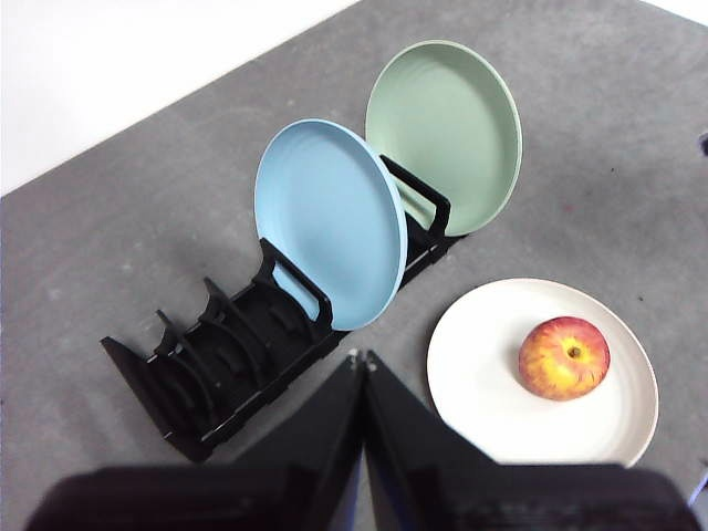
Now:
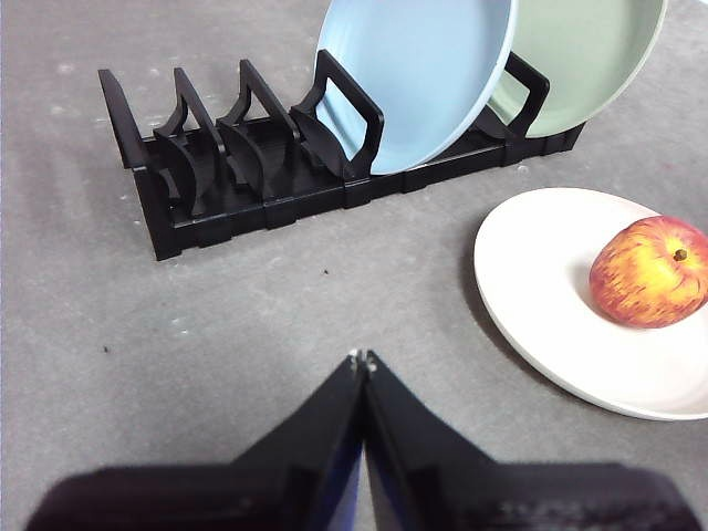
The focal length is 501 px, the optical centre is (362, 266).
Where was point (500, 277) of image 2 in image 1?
[454, 386]
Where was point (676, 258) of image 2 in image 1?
[572, 355]
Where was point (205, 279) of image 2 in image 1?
hidden
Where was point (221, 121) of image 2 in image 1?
[202, 318]
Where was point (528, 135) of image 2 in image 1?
[447, 233]
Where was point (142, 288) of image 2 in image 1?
hidden
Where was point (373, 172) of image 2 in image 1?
[334, 328]
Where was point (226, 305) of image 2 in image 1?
hidden
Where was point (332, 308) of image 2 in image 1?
hidden
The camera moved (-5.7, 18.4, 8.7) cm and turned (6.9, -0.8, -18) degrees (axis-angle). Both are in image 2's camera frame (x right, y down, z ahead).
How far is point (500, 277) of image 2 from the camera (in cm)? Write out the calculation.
In image 1: (454, 386)
Lens distortion: small
Corrected for the turn = (454, 386) rotated by (-6.9, 0.8, 18) degrees = (412, 476)
Parallax in y = 476 − 277 = 199 px
Pixels from centre = 476 − 266 = 210 px
Depth = (focal length × move down − pixels from centre × move ahead) / parallax = (501 × 18.4 − 210 × 8.7) / 199 = (9218.4 − 1827) / 199 = 7391.4 / 199 = 37.1 cm
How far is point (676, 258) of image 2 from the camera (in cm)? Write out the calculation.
In image 1: (572, 355)
Lens distortion: small
Corrected for the turn = (572, 355) rotated by (-6.9, 0.8, 18) degrees = (539, 484)
Parallax in y = 484 − 258 = 226 px
Pixels from centre = 484 − 266 = 218 px
Depth = (focal length × move down − pixels from centre × move ahead) / parallax = (501 × 18.4 − 218 × 8.7) / 226 = (9218.4 − 1896.6) / 226 = 7321.8 / 226 = 32.4 cm
